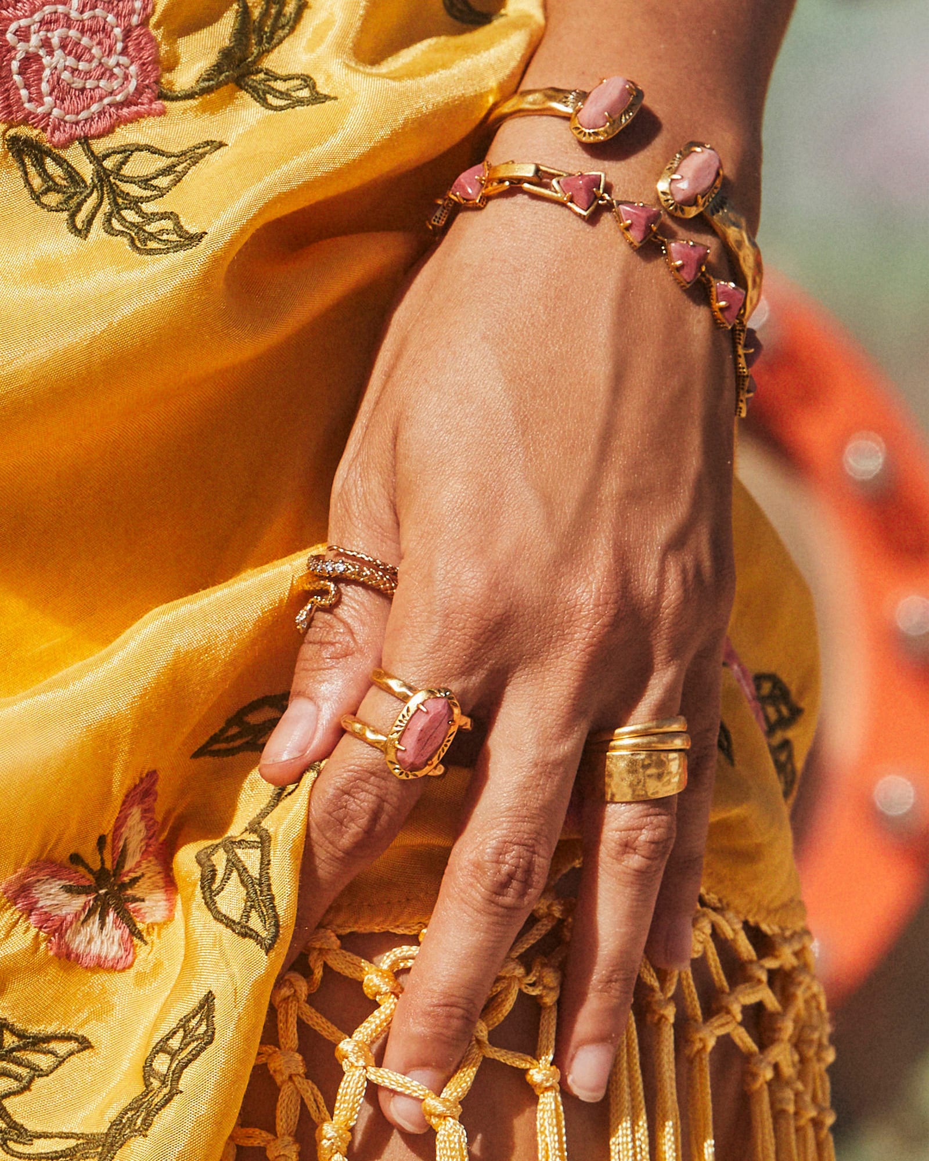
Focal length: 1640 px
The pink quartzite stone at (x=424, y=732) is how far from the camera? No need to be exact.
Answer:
Approx. 30 cm
